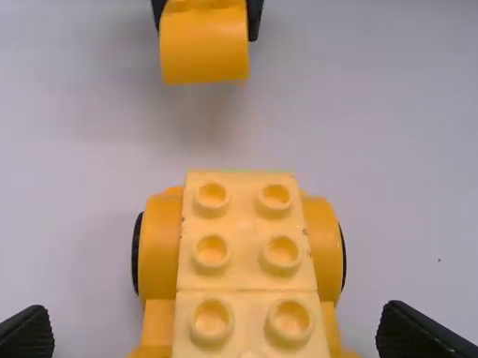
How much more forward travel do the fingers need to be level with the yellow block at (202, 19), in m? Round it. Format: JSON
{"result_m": 0.08}

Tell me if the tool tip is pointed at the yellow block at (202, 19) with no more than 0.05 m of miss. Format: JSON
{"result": false}

